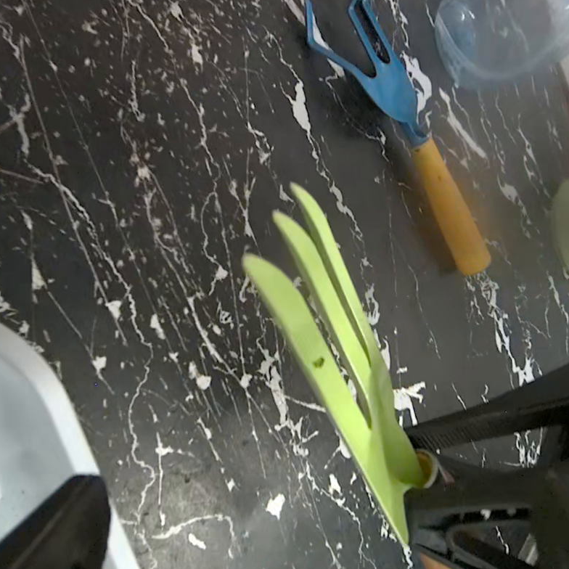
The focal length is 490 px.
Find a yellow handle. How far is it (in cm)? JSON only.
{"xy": [448, 204], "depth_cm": 33.6}
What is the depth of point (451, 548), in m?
0.162
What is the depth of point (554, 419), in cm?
18.0
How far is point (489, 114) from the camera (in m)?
0.426
